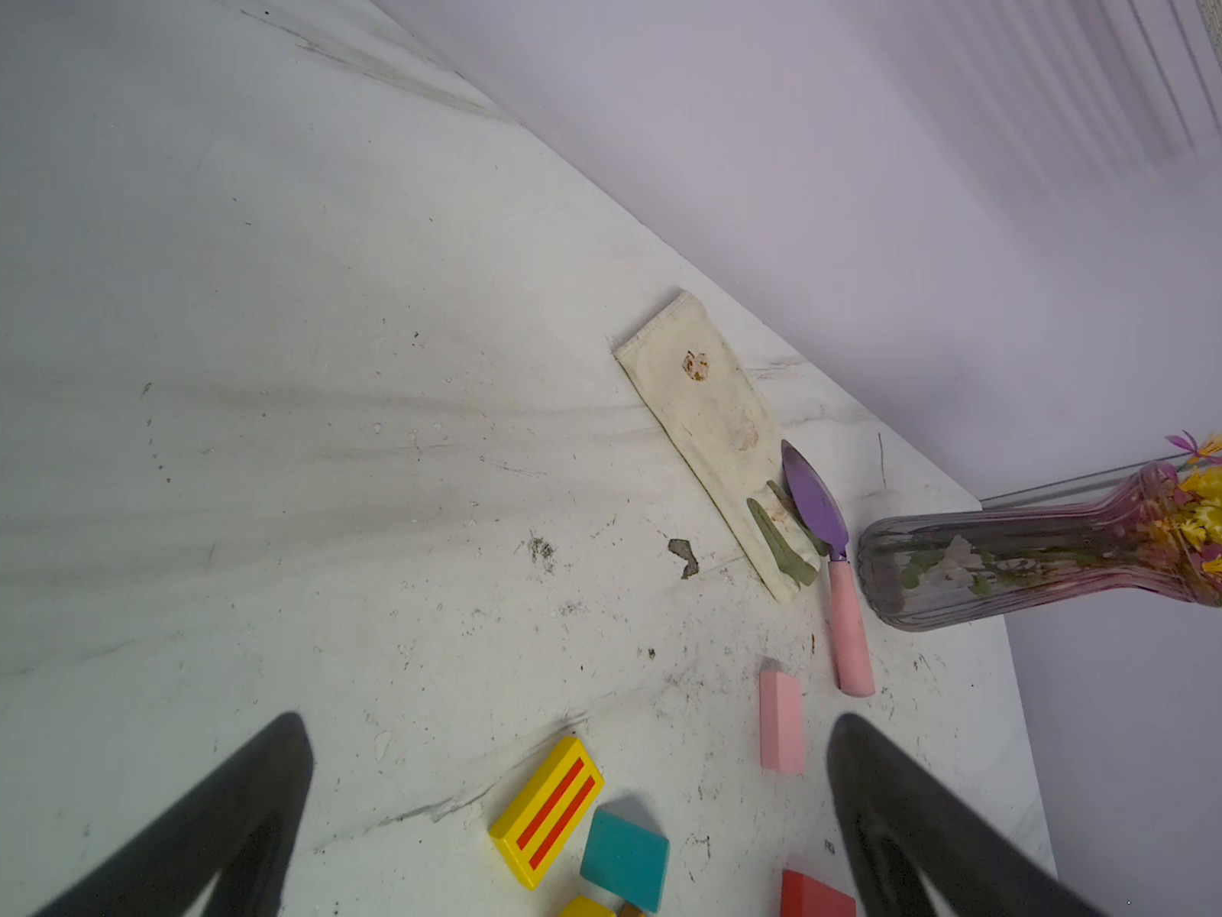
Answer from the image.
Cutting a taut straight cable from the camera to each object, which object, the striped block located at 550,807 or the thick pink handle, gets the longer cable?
The thick pink handle

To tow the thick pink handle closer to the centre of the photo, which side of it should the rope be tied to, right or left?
Left

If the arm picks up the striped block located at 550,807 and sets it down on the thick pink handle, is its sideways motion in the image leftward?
No

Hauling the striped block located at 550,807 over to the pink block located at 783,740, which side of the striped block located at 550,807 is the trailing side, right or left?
Left

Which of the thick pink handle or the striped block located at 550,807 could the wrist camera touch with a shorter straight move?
The striped block

